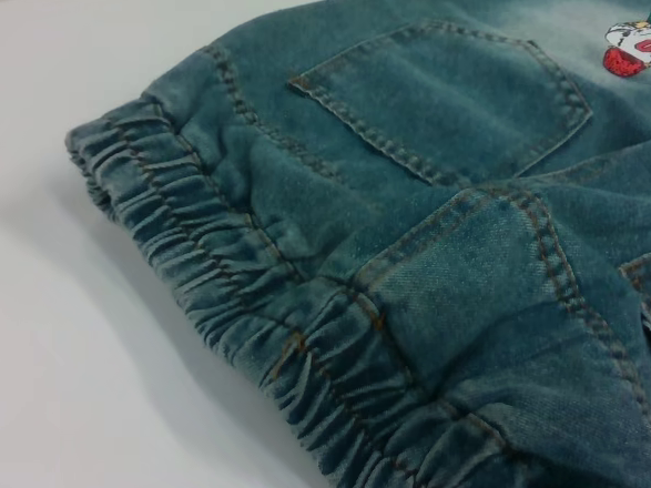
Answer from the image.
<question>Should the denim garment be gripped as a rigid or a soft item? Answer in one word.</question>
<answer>Soft</answer>
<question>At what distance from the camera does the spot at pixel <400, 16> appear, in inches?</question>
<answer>Approximately 15.5 in</answer>
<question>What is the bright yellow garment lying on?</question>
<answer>The garment is blue denim, on a white surface.</answer>
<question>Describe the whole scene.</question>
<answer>A blue denim garment lies on a plain white surface. Its gathered elastic edge runs along the lower left, with stitched seams and a pocket further back. Part of a colourful decoration with red on it shows near the top right.</answer>
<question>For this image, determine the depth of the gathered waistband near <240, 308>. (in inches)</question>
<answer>Approximately 9.1 in</answer>
